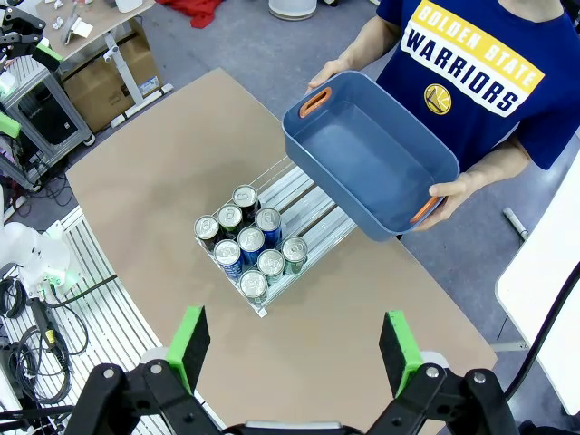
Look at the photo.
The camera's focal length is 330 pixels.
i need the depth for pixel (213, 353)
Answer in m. 0.680m.
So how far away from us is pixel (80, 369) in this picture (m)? About 0.758m from the camera.
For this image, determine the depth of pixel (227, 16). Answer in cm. Depth: 227.4cm.
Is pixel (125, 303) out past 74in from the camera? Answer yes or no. No
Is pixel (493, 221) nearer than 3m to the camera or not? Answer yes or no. Yes
